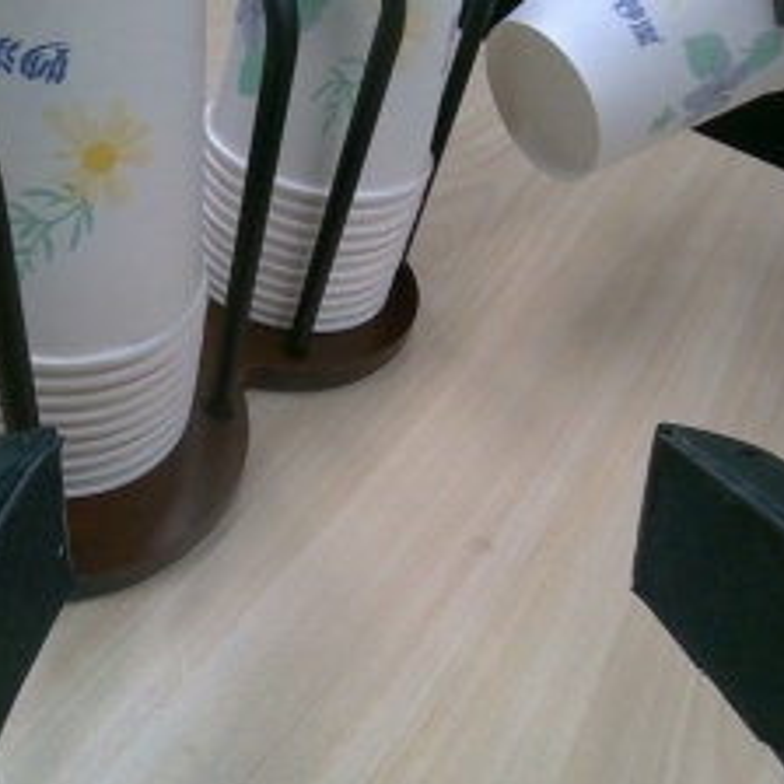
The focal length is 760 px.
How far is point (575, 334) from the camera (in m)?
0.300
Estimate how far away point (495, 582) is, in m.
0.210
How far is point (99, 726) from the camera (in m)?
0.163
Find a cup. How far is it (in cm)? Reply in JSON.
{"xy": [610, 71], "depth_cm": 20.5}
